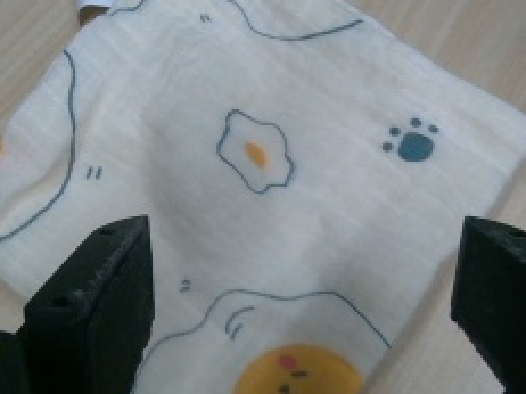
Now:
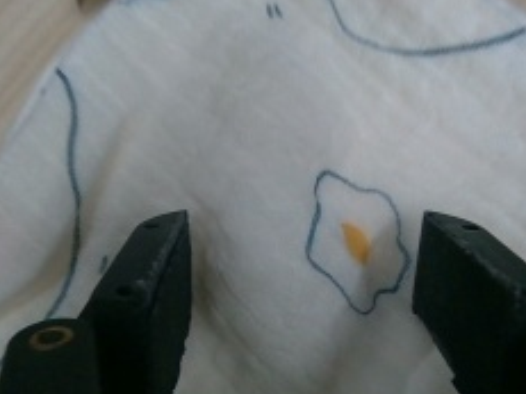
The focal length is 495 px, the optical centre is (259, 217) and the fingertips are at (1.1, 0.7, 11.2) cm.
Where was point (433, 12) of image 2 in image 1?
[304, 14]
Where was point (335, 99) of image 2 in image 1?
[244, 69]
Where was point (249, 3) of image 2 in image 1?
[189, 13]
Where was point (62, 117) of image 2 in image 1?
[66, 77]
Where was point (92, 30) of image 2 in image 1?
[87, 33]
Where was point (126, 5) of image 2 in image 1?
[110, 16]
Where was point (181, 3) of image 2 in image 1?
[145, 14]
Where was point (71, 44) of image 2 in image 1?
[73, 36]
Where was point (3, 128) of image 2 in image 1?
[33, 82]
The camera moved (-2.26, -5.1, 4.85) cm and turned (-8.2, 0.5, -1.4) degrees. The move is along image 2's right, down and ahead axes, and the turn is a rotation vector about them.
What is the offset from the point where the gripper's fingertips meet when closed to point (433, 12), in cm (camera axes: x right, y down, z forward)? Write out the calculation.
Match in image 1: (304, 14)
Lens distortion: small
Without the rotation = (304, 14) rotated by (8.2, -0.5, 1.4) degrees = (309, -73)
Parallax in x = 309 - 433 = -124 px
Pixels from centre = 309 - 259 = 50 px
Depth = (focal length * move right - pixels from centre * move ahead) / parallax = (495 * (-2.26) - 50 * 4.85) / (-124) = (-1118.7 - 242.5) / (-124) = -1361.2 / (-124) = 11.0 cm
Right of the camera = (x - centre x) * depth / focal length = (433 - 259) * 11.0 / 495 = 3.9 cm
Down from the camera = (y - centre y) * depth / focal length = (12 - 217) * 11.0 / 495 = -4.6 cm
Offset = (right, down, depth) - fingertips = (3.9, -4.6, 11.0) - (1.1, 0.7, 11.2) = (2.8, -5.3, -0.2) cm
If I closed now, would that point be between the fingertips? no
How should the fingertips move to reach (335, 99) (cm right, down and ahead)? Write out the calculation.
Match in image 1: (244, 69)
Lens distortion: small
Without the rotation = (244, 69) rotated by (8.2, -0.5, 1.4) degrees = (243, -13)
Parallax in y = -13 - 99 = -112 px
Pixels from centre = -13 - 217 = -230 px
Depth = (focal length * move down - pixels from centre * move ahead) / parallax = (495 * (-5.1) - (-230) * 4.85) / (-112) = (-2524.5 - (-1115.5)) / (-112) = -1409 / (-112) = 12.6 cm
Right of the camera = (x - centre x) * depth / focal length = (335 - 259) * 12.6 / 495 = 1.9 cm
Down from the camera = (y - centre y) * depth / focal length = (99 - 217) * 12.6 / 495 = -3.0 cm
Offset = (right, down, depth) - fingertips = (1.9, -3.0, 12.6) - (1.1, 0.7, 11.2) = (0.8, -3.7, 1.4) cm
If I closed now, would that point be between the fingertips? no
